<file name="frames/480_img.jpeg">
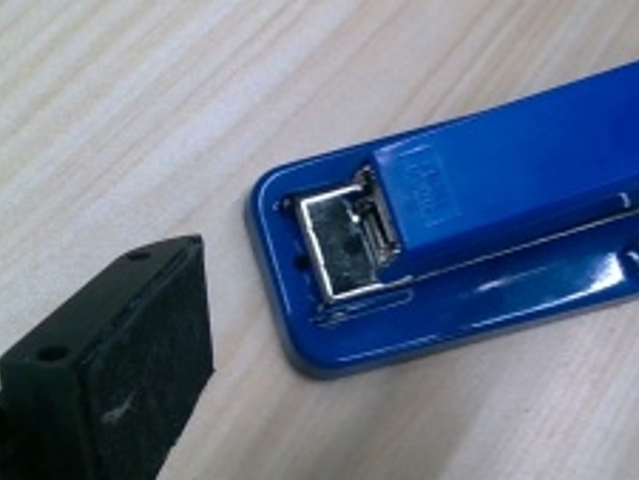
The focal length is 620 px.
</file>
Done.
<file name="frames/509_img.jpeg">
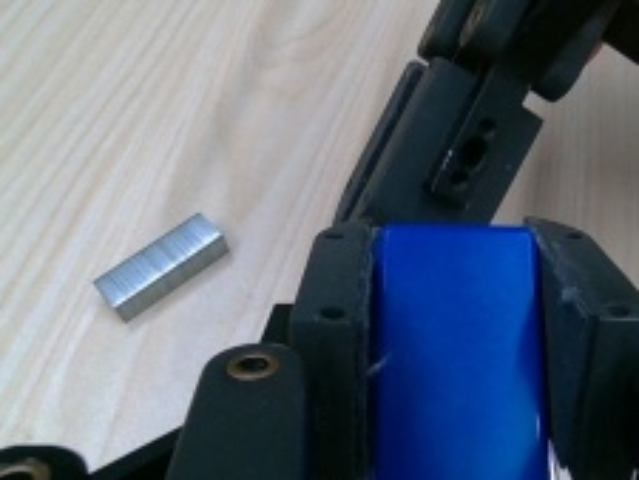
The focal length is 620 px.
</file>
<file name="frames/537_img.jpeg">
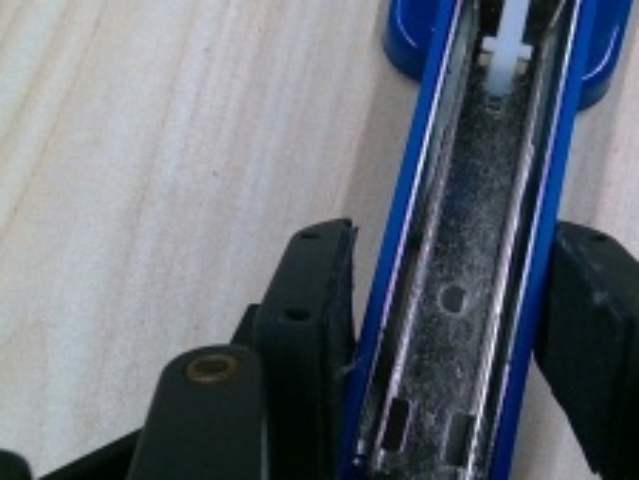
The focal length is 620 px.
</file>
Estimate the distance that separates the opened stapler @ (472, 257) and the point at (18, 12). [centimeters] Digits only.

12.1

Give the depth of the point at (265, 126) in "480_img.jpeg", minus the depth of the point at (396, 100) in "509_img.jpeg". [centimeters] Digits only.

3.6

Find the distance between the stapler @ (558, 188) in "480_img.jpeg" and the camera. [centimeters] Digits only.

11.2

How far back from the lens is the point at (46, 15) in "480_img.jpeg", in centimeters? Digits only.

16.6

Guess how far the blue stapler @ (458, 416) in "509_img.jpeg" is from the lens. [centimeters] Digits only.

6.9

